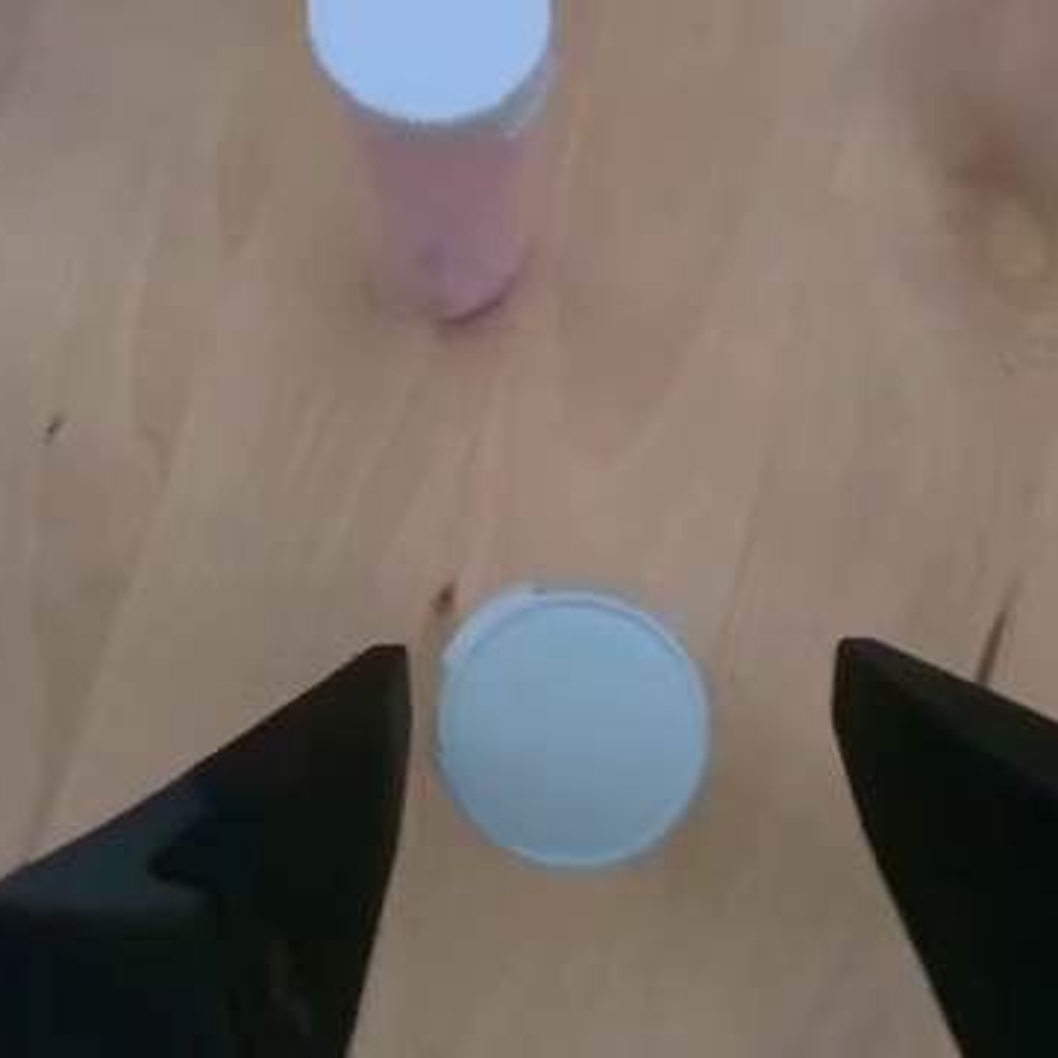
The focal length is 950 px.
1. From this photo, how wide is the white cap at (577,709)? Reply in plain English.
The width across the white cap at (577,709) works out to 25 millimeters.
